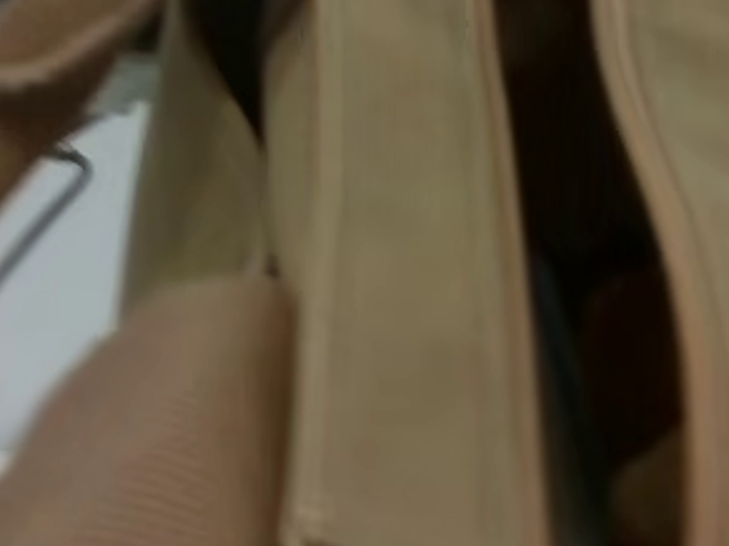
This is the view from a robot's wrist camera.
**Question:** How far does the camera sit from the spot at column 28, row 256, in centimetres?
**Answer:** 87.5 cm

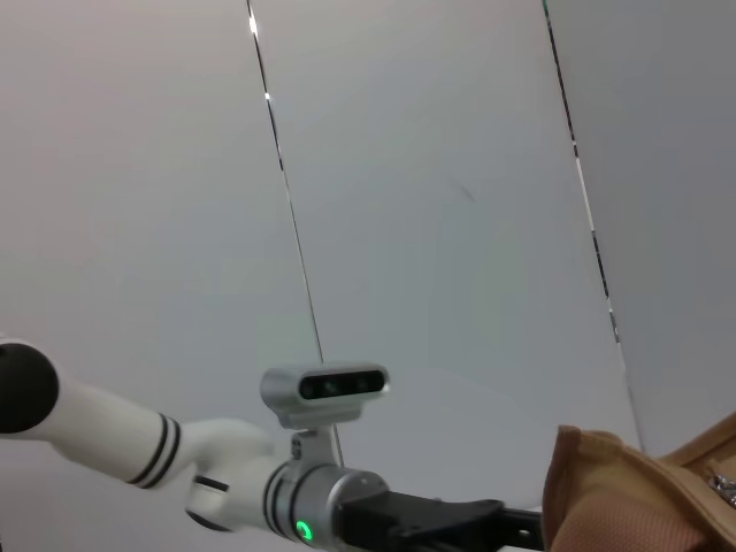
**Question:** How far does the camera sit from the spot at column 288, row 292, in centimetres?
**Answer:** 89.3 cm

